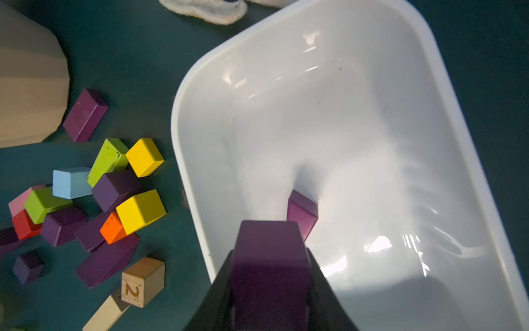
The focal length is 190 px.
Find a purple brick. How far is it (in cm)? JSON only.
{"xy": [267, 237], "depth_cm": 8.2}
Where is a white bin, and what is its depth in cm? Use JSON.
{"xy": [183, 120], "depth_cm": 13.4}
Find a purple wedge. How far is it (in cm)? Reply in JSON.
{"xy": [302, 212], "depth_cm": 14.2}
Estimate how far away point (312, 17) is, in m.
0.12
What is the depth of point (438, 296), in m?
0.13
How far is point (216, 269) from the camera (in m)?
0.13
